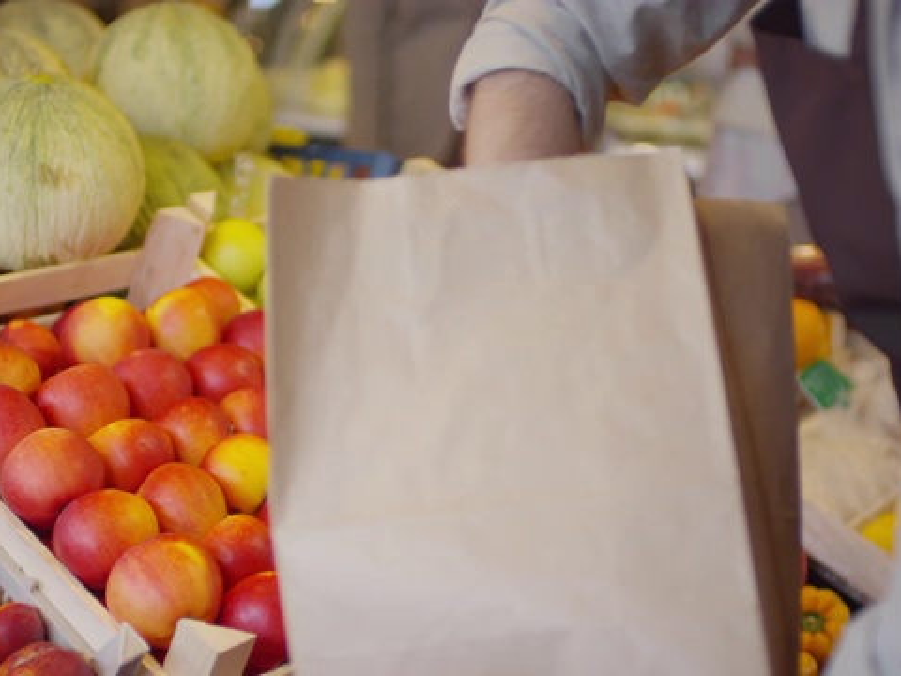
[request] Compute the depth of the yellow apple at (x=235, y=252) in camera coordinates. In feet, please.
[reply] 5.0
[request] What depth would a depth sensor at the camera report for the striped green melon at (x=38, y=173) (feet)?
[reply] 4.6
[request] If I drew a straight line from the striped green melon at (x=38, y=173) to the yellow apple at (x=235, y=252), how long would it be (feet)?
[reply] 0.7
